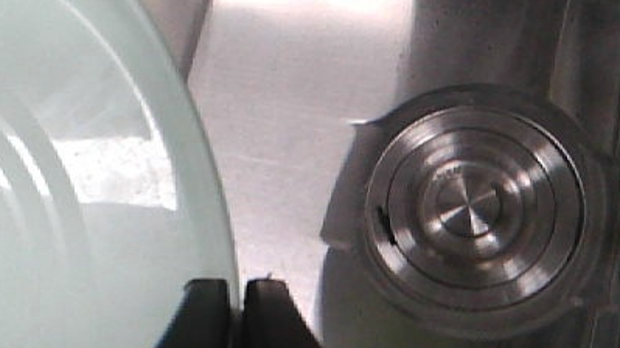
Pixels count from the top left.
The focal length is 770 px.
If the frame stays fixed, which way must the picture move to put the round drain in the centre, right or left? -> left
Should the camera pan right to bring the round drain to the centre of the shot? -> yes
